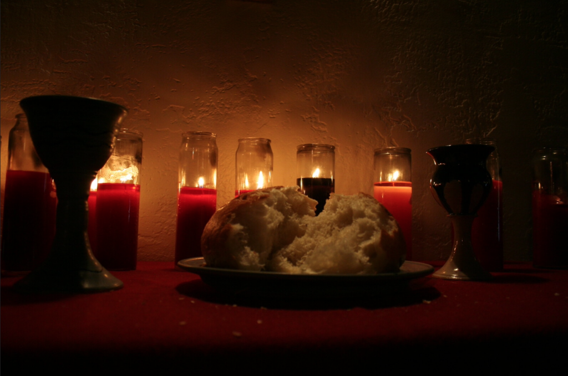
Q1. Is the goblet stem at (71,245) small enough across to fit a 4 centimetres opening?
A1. no

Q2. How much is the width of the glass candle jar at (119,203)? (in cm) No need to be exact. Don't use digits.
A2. five centimetres

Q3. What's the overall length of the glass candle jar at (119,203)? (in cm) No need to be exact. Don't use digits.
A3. eighteen centimetres

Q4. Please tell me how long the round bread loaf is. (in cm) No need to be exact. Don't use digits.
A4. twenty centimetres

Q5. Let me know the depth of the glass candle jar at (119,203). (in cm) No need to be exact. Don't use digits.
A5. sixty-eight centimetres

